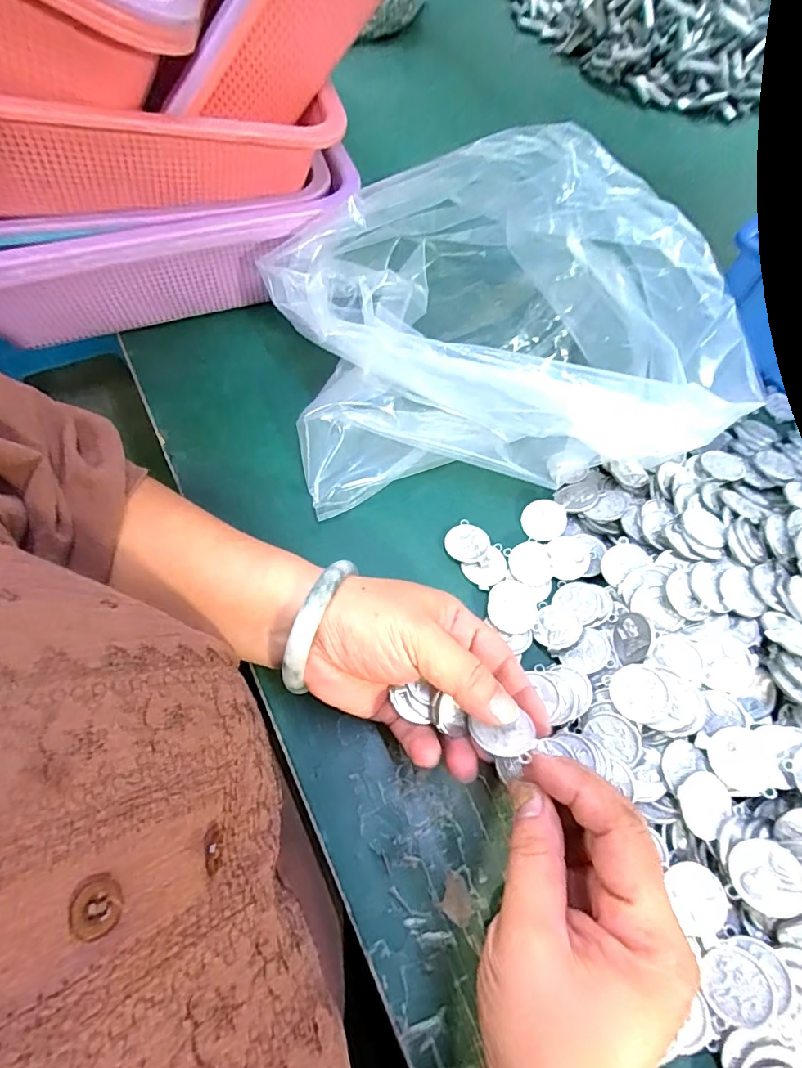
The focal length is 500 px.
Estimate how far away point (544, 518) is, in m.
0.342
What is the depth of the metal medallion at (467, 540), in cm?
33.4
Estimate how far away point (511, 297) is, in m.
0.289
